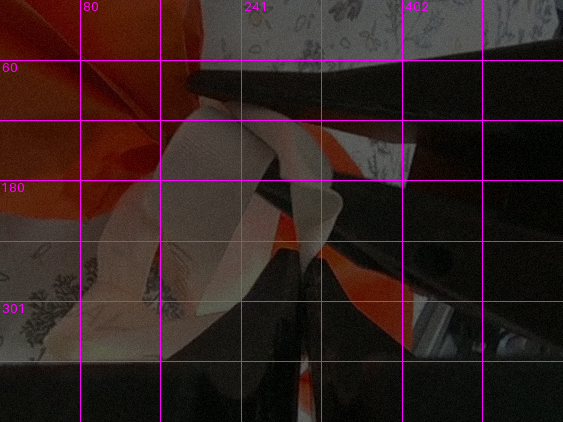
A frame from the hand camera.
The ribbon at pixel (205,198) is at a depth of 15.4 centimeters.
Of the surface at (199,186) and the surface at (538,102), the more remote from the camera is the surface at (199,186).
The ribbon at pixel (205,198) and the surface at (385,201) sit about 4.8 centimeters from each other.
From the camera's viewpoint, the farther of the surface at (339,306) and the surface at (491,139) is the surface at (491,139).
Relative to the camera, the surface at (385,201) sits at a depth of 13.5 centimeters.
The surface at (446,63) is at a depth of 13.1 centimeters.
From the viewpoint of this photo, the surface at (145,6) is 14.5 centimeters away.
